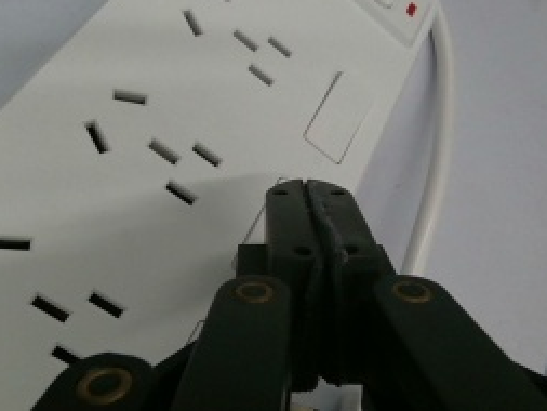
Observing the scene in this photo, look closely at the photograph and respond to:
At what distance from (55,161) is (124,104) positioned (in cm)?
2.2

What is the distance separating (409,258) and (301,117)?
5.5 cm

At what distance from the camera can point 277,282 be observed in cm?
7.6

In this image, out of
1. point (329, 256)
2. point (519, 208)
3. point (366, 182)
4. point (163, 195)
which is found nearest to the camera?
point (329, 256)

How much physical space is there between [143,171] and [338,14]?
8.8cm

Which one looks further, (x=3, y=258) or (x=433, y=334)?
(x=3, y=258)

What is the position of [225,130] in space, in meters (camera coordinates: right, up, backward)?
(-0.013, 0.020, -0.126)

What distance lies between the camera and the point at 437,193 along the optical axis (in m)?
0.16

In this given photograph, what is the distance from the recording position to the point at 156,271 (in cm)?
10.8

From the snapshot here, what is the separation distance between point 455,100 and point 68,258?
17.7cm

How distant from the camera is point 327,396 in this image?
0.14m

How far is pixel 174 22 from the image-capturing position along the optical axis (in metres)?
0.13

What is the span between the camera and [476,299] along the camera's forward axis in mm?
185

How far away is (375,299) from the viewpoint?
0.07 metres

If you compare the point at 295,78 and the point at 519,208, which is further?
the point at 519,208

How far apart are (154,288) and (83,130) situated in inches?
1.59

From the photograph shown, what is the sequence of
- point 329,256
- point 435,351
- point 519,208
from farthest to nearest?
point 519,208 > point 329,256 > point 435,351

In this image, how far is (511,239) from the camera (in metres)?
0.20

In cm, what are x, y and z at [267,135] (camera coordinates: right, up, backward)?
(-0.2, 2.0, -13.1)

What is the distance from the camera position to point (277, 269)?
3.15 inches

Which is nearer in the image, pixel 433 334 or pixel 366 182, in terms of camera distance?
pixel 433 334

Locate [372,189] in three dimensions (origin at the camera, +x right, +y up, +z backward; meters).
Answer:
(0.037, 0.006, -0.176)

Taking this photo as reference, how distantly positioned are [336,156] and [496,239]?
10.1 centimetres
